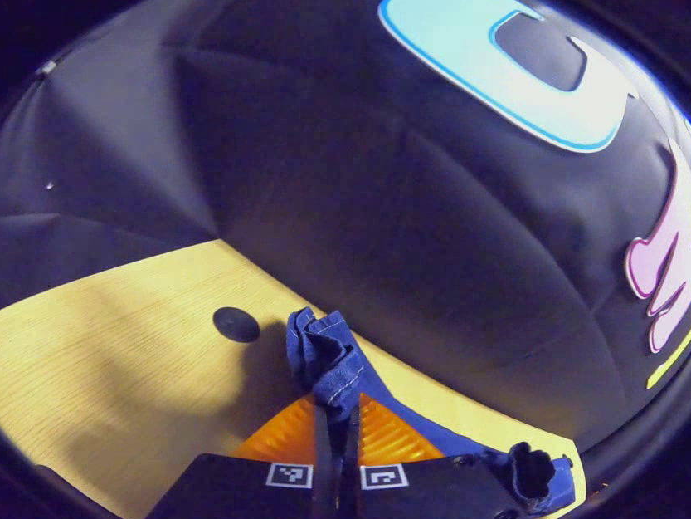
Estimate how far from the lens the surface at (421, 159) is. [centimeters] Approx. 22.7 cm.
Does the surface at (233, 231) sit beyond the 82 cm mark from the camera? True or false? False.
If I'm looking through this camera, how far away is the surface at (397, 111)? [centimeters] Approx. 21.2 cm.
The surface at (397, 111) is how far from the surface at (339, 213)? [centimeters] Approx. 13.6 cm.
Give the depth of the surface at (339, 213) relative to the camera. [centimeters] Approx. 28.0 cm.
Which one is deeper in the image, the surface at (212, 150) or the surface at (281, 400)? The surface at (212, 150).
